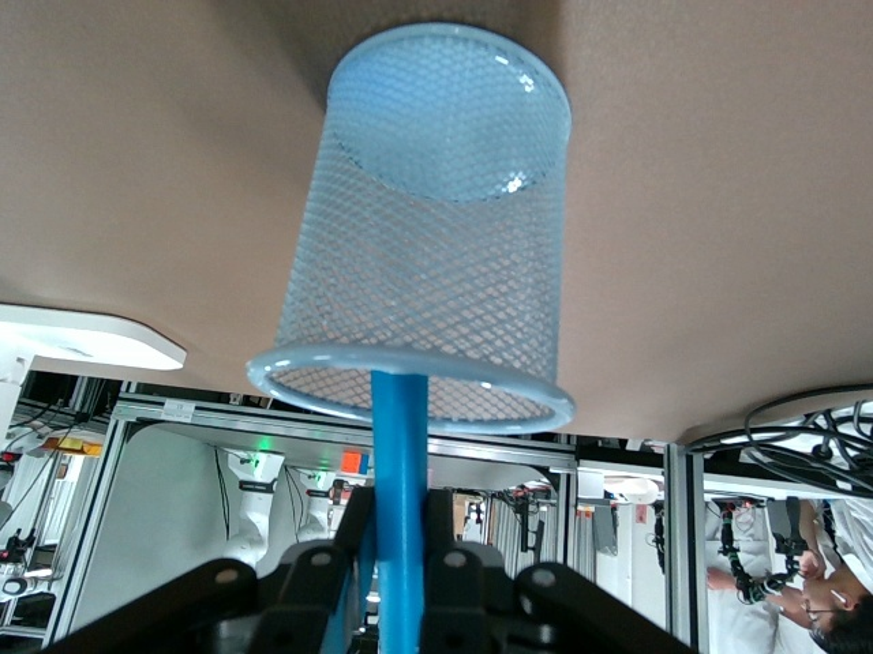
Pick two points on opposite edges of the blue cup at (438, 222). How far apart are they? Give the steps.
Physical size ≈ 6.9 cm
Edge pixels: (305, 215), (562, 230)
Size in the image = √((562 − 305)² + (230 − 215)²) = 257 px
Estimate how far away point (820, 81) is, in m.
0.142
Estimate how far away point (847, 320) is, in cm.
28.8
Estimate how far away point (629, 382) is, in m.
0.456
